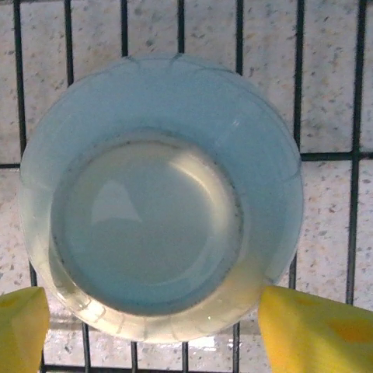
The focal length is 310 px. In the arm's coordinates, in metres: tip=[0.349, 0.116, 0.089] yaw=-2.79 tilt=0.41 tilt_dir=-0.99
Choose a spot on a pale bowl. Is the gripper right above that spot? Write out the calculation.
Pale bowl: at (159, 198)
Where the gripper would land: (153, 302)
Offset right in the picture ≈ 0.003 m
Offset up in the picture ≈ 0.033 m
Picture right, in the arm's axes = (cos(yaw), sin(yaw)) = (cos(-2.79), sin(-2.79)) = (-0.939, -0.344)
Picture up, in the arm's axes = (-sin(yaw), cos(yaw)) = (0.344, -0.939)
Move = offset right × picture right + offset up × picture up = 0.003 × (-0.939, -0.344) + 0.033 × (0.344, -0.939) = (0.009, -0.032) m
New position = tip + move = (0.349, 0.116) + (0.009, -0.032) = (0.358, 0.084) m
Length of the move = √(0.009² + (-0.032)²) = 0.033 m
Lined up (within 0.02 m)? 0.033 ≥ 0.02, so no
